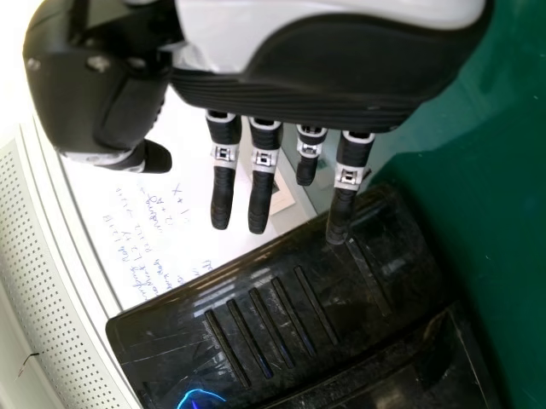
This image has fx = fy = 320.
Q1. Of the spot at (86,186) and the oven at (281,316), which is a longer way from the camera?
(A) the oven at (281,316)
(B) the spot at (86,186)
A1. (B)

